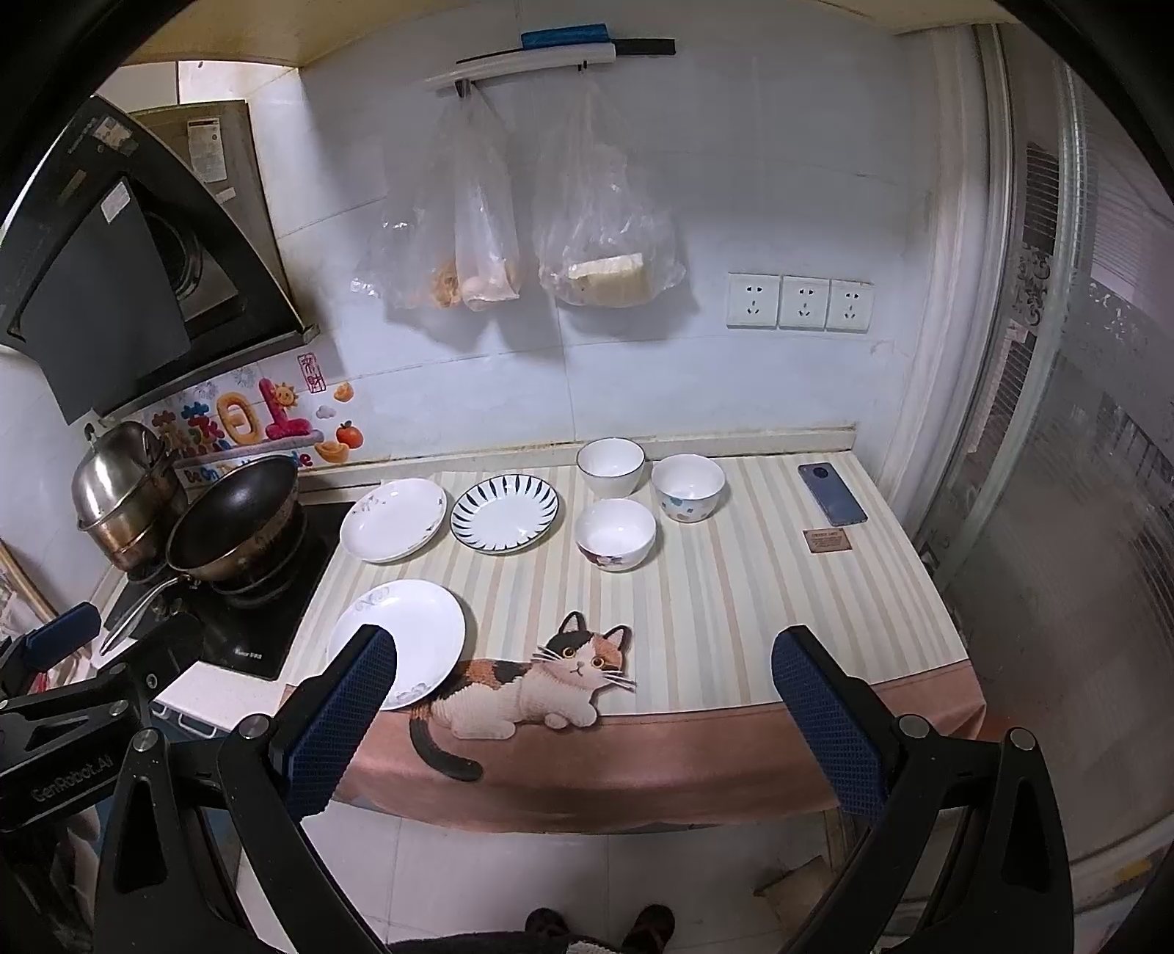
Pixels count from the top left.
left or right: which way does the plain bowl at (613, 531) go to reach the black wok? Left
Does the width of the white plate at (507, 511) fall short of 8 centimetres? Nope
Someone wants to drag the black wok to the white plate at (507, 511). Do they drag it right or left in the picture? Right
